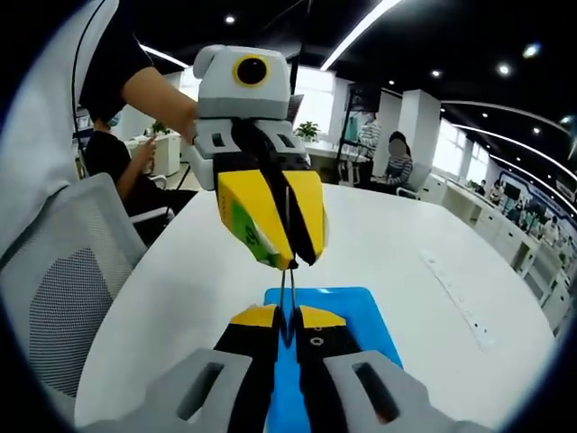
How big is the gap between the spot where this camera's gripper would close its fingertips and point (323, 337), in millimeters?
55

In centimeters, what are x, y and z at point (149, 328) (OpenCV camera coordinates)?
(-16.5, 12.8, 15.1)

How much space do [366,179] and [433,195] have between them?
1.380 m

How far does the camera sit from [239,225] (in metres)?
0.079

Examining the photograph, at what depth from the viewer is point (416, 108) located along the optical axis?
9.407ft

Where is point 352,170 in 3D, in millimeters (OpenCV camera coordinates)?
(789, -636, 2256)

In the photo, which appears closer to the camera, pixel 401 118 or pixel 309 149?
pixel 309 149

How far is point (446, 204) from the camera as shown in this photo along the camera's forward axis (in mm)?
2239

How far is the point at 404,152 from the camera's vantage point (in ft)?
5.671

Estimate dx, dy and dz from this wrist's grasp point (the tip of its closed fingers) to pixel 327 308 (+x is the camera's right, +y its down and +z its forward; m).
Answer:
(0.042, 0.046, 0.085)

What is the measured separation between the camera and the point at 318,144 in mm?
2619

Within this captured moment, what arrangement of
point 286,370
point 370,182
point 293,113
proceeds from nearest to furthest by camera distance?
1. point 286,370
2. point 293,113
3. point 370,182

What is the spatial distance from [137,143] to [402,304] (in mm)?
3249

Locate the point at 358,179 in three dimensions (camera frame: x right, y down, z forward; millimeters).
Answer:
(901, -541, 2340)

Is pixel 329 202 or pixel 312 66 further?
pixel 312 66

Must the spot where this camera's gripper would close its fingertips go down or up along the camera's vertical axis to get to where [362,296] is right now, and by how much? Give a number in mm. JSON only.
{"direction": "down", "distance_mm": 28}

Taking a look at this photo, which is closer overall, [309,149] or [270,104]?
[270,104]

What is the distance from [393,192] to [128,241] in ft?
7.197

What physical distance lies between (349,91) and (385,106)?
9.963 feet

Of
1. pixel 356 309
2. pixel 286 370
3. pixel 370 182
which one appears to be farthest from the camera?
pixel 370 182

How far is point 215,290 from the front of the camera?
23.3cm

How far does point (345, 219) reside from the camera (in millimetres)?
485

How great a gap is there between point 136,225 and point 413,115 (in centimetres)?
471.9

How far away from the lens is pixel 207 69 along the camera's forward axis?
109mm

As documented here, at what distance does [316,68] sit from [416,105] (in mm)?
2385

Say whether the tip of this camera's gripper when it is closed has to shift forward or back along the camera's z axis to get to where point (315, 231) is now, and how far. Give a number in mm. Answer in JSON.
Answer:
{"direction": "back", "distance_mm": 50}

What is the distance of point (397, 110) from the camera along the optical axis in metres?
3.651
